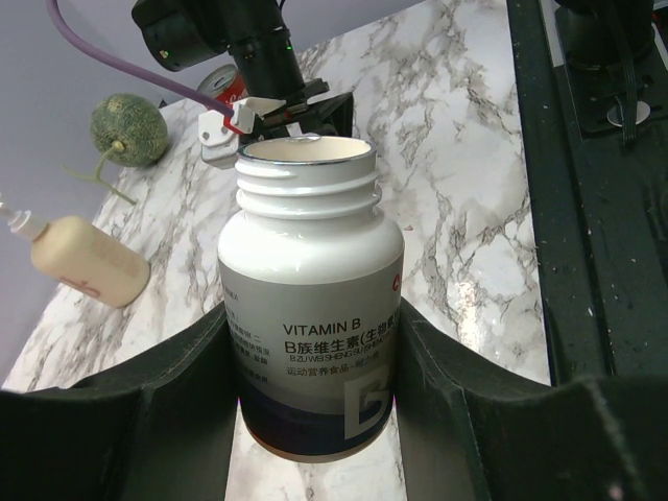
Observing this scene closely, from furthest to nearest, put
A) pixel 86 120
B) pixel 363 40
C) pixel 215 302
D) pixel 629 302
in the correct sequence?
1. pixel 86 120
2. pixel 363 40
3. pixel 215 302
4. pixel 629 302

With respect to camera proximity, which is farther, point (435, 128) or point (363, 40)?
point (363, 40)

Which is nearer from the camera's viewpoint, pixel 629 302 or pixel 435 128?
pixel 629 302

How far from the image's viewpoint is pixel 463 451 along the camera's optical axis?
60mm

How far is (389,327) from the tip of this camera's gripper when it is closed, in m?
0.05

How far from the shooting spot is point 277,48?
0.36 metres

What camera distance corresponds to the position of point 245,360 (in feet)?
0.35

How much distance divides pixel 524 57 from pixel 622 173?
0.20 metres

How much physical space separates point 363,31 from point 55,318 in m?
0.65

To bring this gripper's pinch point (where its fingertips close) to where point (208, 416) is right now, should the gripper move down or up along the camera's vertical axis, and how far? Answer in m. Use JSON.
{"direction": "down", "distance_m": 0.021}

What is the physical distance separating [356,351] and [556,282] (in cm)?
26.2

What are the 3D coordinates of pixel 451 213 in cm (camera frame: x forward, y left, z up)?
(38.1, -10.7, 3.9)

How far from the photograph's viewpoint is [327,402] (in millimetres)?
105

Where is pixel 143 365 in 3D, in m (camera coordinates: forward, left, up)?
(0.085, 0.041, -0.023)

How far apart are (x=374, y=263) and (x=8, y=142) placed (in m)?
0.77

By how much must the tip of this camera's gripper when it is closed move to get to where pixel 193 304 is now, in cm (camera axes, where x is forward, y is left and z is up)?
(33.3, 16.3, -3.9)

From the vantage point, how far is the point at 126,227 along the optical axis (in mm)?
658

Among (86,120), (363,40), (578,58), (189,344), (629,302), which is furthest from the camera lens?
(86,120)

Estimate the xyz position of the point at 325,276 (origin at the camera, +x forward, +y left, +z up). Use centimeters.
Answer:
(9.0, 0.3, -0.5)

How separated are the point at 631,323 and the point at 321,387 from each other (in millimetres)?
261

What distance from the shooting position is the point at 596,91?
14.57 inches

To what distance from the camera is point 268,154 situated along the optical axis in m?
0.10

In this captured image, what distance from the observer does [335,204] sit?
0.296 ft

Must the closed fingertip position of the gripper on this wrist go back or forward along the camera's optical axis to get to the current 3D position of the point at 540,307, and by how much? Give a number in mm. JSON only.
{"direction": "forward", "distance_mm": 151}

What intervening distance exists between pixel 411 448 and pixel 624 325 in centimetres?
24.0

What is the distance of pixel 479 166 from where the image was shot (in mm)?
395
